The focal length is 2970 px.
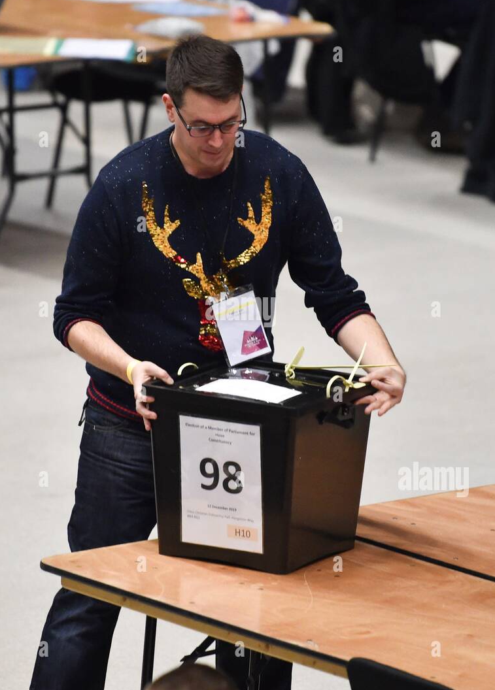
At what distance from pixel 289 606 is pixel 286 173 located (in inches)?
39.3

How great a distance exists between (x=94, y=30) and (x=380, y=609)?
288 inches

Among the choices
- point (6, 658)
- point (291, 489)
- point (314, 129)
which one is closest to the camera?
point (291, 489)

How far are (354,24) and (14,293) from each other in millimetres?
3820

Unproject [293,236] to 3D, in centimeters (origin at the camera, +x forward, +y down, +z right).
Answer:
(492, -18, 8)

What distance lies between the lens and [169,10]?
1200 centimetres

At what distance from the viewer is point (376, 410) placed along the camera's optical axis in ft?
14.8

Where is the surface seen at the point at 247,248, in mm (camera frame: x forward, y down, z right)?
(4769, -155, 0)

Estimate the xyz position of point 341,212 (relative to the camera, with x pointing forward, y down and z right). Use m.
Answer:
(12.84, -0.57, 0.40)

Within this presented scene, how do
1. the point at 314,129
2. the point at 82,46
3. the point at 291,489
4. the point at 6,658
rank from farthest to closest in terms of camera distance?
1. the point at 314,129
2. the point at 82,46
3. the point at 6,658
4. the point at 291,489

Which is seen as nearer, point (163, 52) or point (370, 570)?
point (370, 570)

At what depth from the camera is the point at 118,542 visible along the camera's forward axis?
15.8 feet

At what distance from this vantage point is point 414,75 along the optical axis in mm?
13797

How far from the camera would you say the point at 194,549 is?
4325 millimetres

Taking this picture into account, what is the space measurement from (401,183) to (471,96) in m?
1.06

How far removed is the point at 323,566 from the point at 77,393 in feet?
15.4

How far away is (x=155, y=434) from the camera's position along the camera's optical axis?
14.0ft

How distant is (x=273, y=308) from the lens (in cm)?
494

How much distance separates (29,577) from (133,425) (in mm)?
1987

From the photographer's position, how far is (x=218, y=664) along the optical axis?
4.91m

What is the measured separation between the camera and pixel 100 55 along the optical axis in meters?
10.4

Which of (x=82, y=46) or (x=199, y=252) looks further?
(x=82, y=46)

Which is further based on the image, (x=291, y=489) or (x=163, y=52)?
(x=163, y=52)
